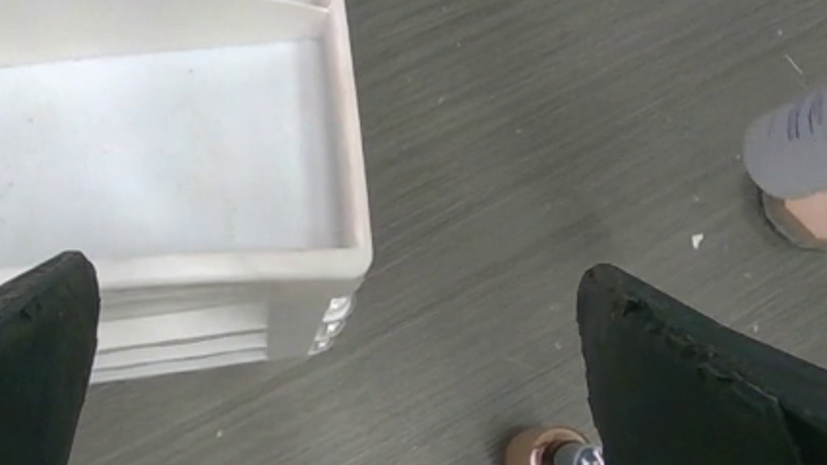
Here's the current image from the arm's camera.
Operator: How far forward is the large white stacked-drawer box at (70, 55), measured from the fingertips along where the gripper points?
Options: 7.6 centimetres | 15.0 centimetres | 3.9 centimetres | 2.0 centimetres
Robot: 15.0 centimetres
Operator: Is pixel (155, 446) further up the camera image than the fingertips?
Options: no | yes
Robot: no
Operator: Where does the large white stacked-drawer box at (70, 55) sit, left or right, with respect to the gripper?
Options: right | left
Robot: left
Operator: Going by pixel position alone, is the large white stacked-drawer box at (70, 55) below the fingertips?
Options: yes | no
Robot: no
